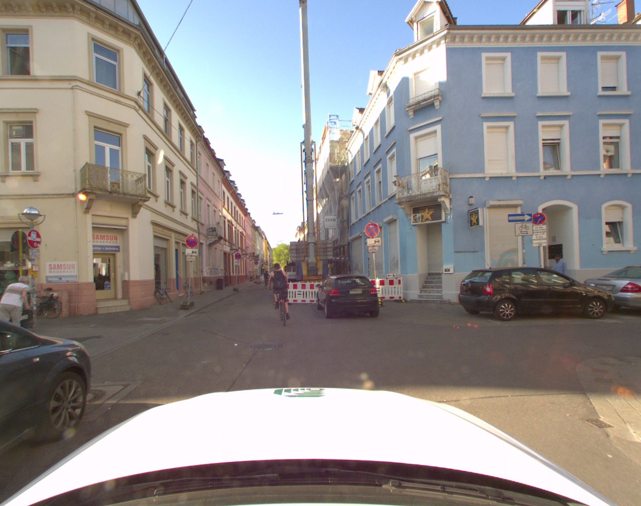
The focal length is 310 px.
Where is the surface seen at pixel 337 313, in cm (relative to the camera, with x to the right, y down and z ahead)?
(52, 195, 1014)

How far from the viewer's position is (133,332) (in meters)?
8.49

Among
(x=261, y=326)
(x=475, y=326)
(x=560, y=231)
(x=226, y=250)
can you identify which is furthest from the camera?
(x=226, y=250)

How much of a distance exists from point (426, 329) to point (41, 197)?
14.2 m

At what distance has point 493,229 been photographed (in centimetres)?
1342

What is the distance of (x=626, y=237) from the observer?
46.8 feet

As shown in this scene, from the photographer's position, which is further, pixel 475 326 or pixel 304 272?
pixel 304 272

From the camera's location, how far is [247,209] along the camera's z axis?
5871cm

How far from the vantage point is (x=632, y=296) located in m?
9.36

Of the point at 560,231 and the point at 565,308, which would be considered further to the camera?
the point at 560,231

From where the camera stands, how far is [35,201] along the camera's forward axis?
1115 centimetres

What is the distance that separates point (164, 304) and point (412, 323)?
11748 millimetres

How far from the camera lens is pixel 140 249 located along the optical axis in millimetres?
13235

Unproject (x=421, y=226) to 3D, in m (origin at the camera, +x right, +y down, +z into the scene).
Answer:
(4.47, -1.15, 14.61)

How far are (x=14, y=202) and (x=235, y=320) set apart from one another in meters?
9.87

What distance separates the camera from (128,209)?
41.9 feet

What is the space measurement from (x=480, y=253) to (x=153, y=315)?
13.4m

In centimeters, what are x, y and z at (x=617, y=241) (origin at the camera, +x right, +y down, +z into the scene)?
(1272, -46, 1466)

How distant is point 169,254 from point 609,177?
68.5 feet

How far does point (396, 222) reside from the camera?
50.6ft

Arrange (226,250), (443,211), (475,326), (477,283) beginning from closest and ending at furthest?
(475,326), (477,283), (443,211), (226,250)

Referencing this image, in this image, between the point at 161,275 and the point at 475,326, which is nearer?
the point at 475,326

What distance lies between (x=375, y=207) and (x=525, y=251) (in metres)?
7.84
